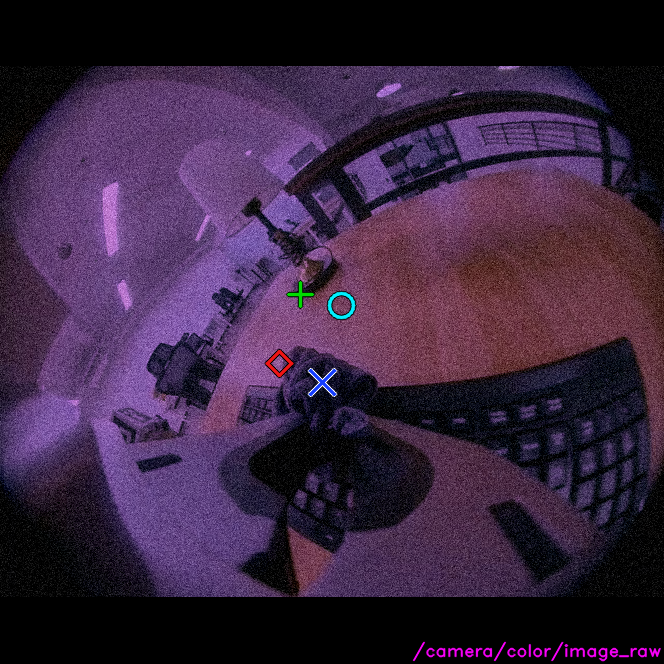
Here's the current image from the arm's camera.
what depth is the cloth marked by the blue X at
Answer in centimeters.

9.5 cm

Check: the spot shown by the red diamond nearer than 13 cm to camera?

no

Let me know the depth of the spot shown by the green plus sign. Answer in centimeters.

35.2 cm

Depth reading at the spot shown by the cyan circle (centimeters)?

24.3 cm

